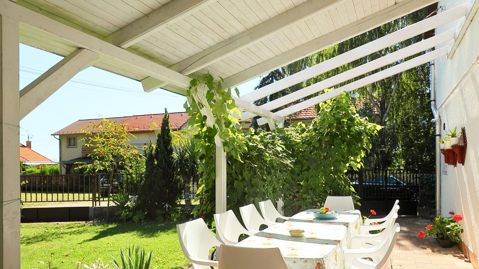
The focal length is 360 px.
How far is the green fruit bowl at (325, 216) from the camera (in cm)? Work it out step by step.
Endpoints: (314, 216), (337, 215)
Physical size ≈ 28.0 cm
Size in pixels = √((337 - 314)² + (216 - 215)²) = 23 px
Depth = focal length × physical size / size in pixels = 360 × 28.0 / 23 = 438.3 cm
